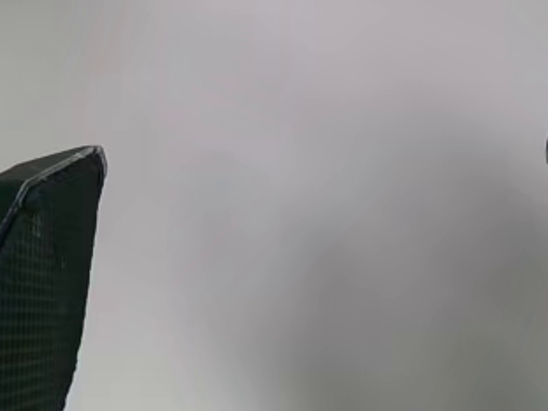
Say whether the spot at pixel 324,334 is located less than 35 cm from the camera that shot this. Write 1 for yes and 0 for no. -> 1
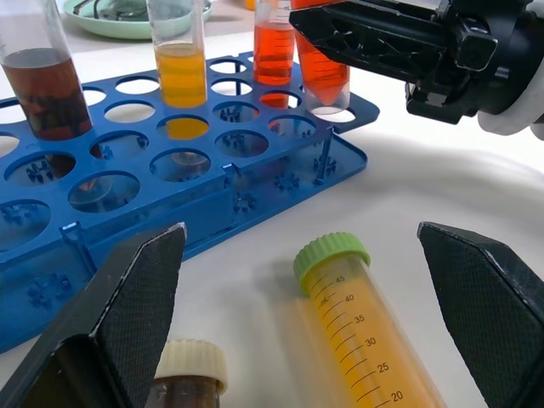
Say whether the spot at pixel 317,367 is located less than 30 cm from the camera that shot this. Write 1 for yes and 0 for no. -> 1
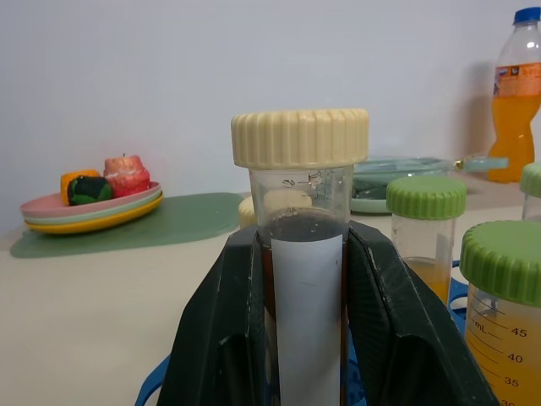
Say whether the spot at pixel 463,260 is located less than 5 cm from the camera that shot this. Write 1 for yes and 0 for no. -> 0
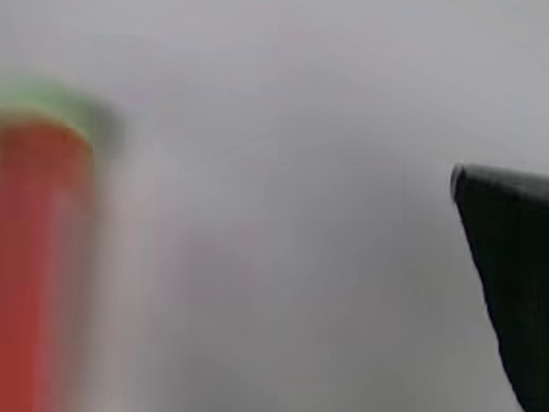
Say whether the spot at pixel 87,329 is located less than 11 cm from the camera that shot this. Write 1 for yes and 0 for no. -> 0
